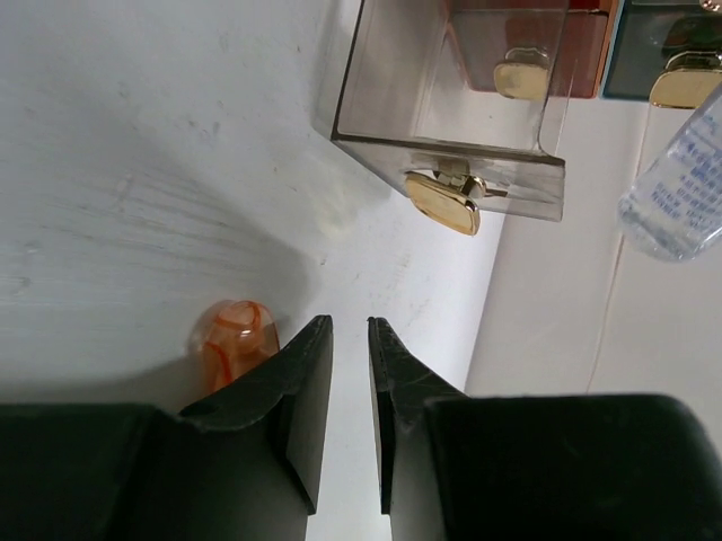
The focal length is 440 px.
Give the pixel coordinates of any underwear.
This photo doesn't show any underwear.
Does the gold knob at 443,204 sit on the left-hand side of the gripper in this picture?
No.
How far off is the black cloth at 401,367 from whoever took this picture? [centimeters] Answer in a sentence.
I can't tell, because I don't see any black cloth.
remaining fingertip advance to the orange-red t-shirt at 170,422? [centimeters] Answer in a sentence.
There isn't an orange-red t-shirt in this view.
